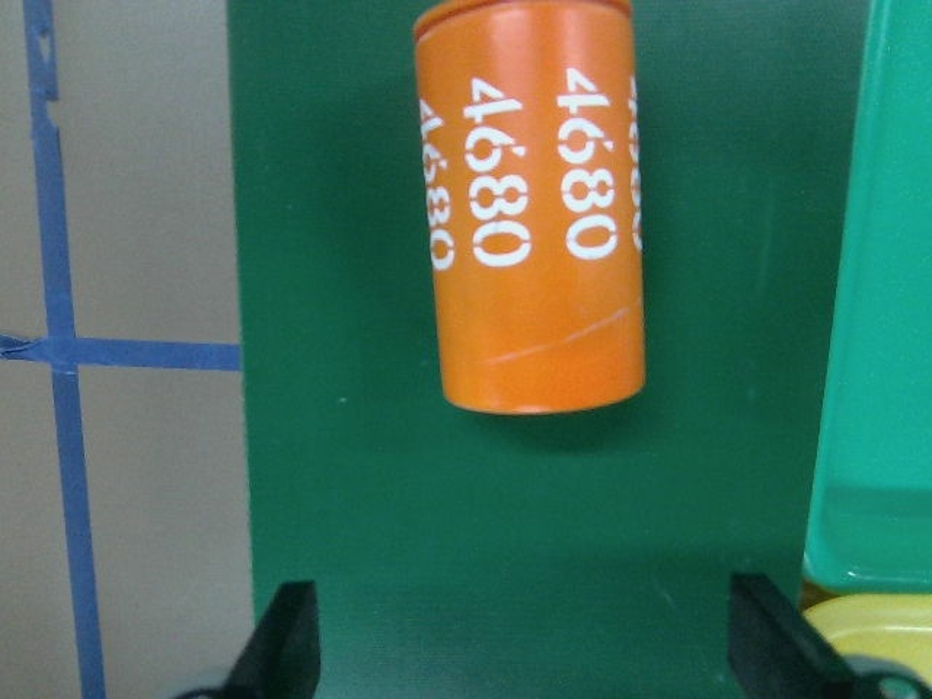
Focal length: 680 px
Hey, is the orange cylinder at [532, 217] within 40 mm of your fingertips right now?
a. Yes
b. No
b
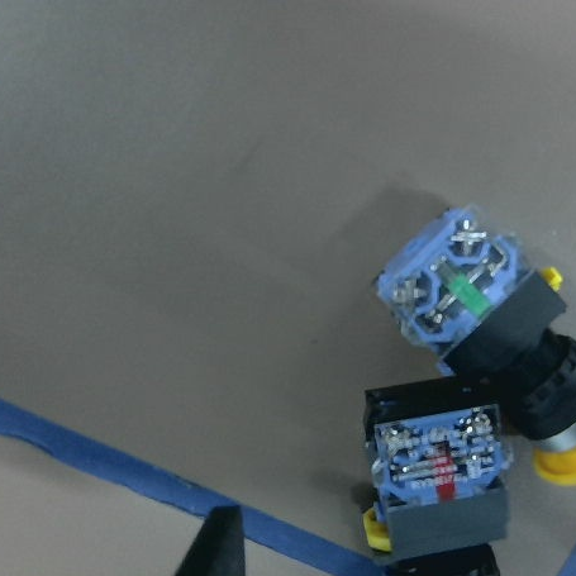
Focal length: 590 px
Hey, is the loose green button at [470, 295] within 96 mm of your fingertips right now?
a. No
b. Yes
b
